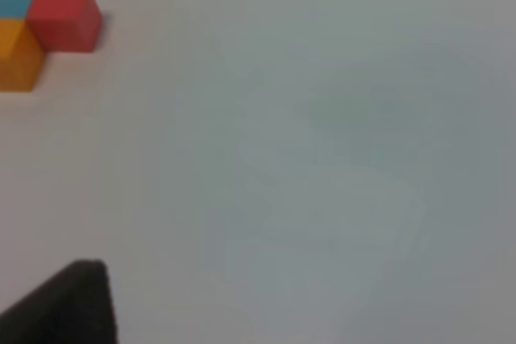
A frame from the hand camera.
To bring the tool in line with the orange block located at (22, 57), nudge it left.
The horizontal offset in the image from the tool tip to the red block located at (65, 18) is 6.7 inches left.
The forward offset of the red block located at (65, 18) from the gripper's fingertips along the gripper's axis is 13.0 inches.
Along the camera's viewing axis, the orange block located at (22, 57) is 16.6 inches out.
